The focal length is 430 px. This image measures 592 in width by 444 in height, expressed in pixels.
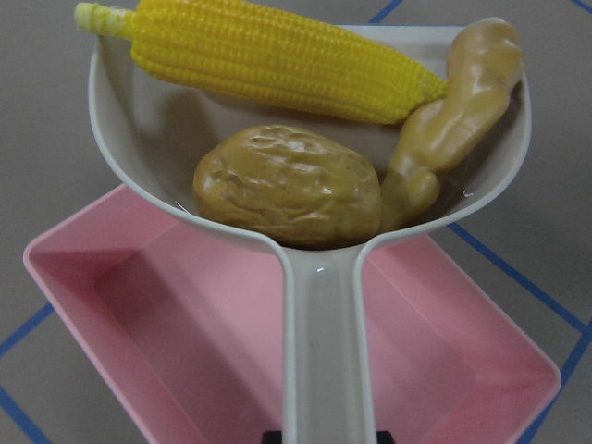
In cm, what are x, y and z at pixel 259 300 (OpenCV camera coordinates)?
(-3.5, 7.1, 40.2)

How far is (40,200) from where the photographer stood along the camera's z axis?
42.4 cm

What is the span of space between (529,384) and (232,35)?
32.2 centimetres

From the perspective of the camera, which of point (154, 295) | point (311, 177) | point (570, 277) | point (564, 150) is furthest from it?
point (564, 150)

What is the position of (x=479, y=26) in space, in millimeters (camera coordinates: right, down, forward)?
(91, -99, 214)

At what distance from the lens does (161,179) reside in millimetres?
222

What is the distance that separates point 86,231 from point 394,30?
0.855 ft

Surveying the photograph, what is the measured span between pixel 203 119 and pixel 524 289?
0.362m

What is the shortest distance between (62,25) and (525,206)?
22.20 inches

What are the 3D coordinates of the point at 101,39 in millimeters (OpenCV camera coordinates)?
(-91, -86, 200)

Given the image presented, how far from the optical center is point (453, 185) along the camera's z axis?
0.223 meters

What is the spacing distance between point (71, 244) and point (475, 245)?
37.4cm

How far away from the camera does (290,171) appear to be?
18.4cm

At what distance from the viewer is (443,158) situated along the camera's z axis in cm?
20.8

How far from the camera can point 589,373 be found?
0.404 m

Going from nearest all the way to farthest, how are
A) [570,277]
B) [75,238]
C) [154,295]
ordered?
[75,238]
[154,295]
[570,277]

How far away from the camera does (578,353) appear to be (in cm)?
41.0

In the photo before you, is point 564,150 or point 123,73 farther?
point 564,150

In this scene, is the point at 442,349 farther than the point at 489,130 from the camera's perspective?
Yes

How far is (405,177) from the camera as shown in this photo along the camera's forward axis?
8.38 inches

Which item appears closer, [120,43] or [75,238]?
[120,43]

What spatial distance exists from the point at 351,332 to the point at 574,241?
1.344ft

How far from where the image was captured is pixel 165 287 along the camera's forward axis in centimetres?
39.9
